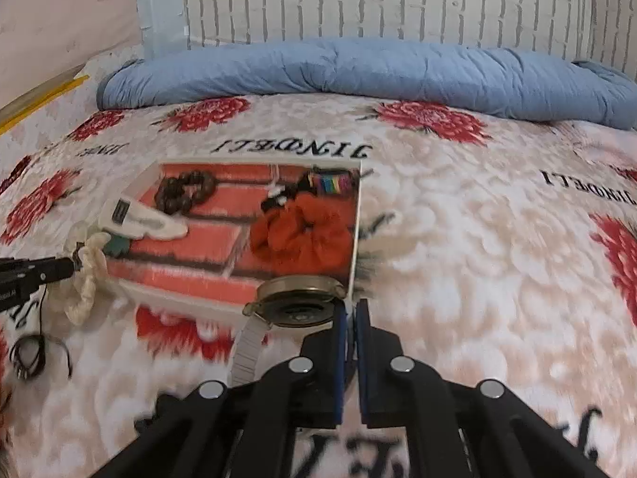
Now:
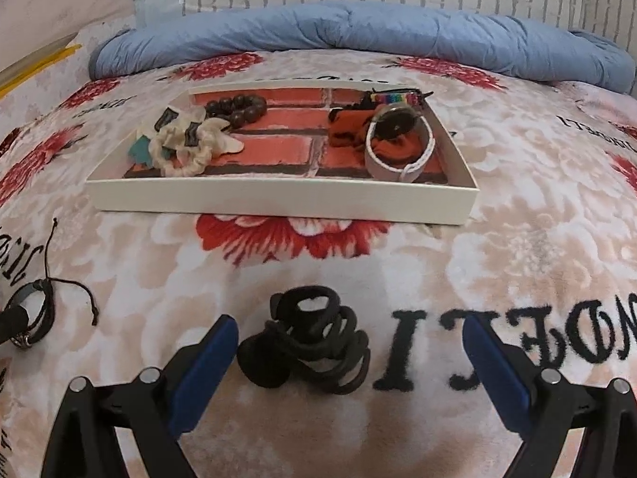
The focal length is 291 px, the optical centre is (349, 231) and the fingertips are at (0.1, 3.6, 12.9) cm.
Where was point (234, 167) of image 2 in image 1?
[171, 259]
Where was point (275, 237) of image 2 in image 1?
[182, 337]
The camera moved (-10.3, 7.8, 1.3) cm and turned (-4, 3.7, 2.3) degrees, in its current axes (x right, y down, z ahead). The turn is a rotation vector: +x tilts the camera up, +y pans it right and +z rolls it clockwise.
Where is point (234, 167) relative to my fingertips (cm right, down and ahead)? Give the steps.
Same point in image 1: (171, 259)
Lens distortion: too large to triangulate
Depth ≈ 24.6 cm
Right of the camera ≈ -10.5 cm
Down from the camera ≈ -5.9 cm
From the fingertips = (right, down, depth) − fingertips = (-10.5, -5.9, 24.6) − (0.1, 3.6, 12.9) = (-10.6, -9.5, 11.7) cm
Between the fingers? no
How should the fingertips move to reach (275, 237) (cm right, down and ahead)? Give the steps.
Same point in image 1: (182, 337)
Lens distortion: too large to triangulate
Depth ≈ 19.2 cm
Right of the camera = (x − centre x) × depth ÷ focal length = (275 − 349) × 19.2 ÷ 291 = -4.9 cm
Down from the camera = (y − centre y) × depth ÷ focal length = (237 − 231) × 19.2 ÷ 291 = 0.4 cm
From the fingertips = (right, down, depth) − fingertips = (-4.9, 0.4, 19.2) − (0.1, 3.6, 12.9) = (-5.0, -3.2, 6.3) cm
Between the fingers? no
